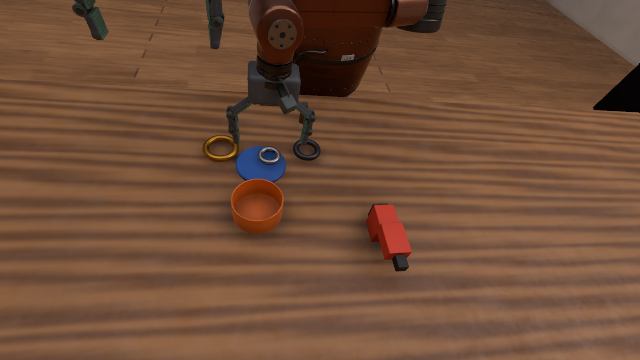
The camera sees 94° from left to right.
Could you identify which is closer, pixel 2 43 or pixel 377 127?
pixel 377 127

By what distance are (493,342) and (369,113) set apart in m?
0.674

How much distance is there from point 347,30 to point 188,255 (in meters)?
0.745

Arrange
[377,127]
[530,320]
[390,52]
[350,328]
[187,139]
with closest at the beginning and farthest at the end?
[350,328]
[530,320]
[187,139]
[377,127]
[390,52]

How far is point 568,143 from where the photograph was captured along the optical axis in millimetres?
1036

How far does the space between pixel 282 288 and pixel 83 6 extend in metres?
0.522

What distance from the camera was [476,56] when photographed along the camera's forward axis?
3307mm

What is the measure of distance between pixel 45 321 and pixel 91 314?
65 millimetres

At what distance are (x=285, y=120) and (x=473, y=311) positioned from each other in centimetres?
66.0

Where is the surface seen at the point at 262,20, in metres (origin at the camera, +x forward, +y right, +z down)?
(0.446, -0.085, -0.236)

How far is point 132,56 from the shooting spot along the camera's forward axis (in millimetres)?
2348

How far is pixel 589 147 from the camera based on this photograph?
1041 millimetres

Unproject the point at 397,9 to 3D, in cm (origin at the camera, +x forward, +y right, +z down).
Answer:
(56.6, 14.5, -32.0)

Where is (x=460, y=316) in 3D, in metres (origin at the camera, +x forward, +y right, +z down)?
(0.602, 0.280, 0.272)

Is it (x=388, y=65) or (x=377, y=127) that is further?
(x=388, y=65)

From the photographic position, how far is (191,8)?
296.8cm

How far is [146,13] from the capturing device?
9.110ft

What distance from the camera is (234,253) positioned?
0.609 metres

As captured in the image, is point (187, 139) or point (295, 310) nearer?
point (295, 310)

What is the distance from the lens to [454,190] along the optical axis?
81.3 centimetres

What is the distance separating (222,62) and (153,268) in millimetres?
2285

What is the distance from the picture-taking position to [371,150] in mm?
859

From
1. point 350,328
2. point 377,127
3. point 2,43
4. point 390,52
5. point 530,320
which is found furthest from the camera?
point 390,52
